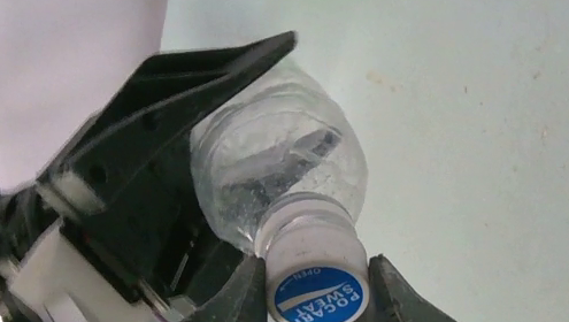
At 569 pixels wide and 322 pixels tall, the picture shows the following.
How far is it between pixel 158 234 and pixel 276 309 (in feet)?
0.372

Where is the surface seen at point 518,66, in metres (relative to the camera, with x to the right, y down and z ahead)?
(0.157, -0.064, 0.326)

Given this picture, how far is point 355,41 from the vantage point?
440 mm

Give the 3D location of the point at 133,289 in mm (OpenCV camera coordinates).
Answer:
(-66, 57, 220)

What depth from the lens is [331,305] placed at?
5.11 inches

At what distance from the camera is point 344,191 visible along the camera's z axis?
0.186 metres

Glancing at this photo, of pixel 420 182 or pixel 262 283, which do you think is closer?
pixel 262 283

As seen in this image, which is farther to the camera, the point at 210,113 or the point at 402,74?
the point at 402,74

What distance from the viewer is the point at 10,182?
752mm

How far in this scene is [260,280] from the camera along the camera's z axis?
0.395 ft

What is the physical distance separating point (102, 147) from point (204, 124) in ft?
0.149

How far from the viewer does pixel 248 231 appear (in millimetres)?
200

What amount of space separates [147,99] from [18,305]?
107mm

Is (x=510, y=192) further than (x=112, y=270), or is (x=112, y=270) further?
(x=510, y=192)

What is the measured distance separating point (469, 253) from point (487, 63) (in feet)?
0.453

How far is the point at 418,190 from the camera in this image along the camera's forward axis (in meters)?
0.393

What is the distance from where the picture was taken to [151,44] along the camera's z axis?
0.770 metres
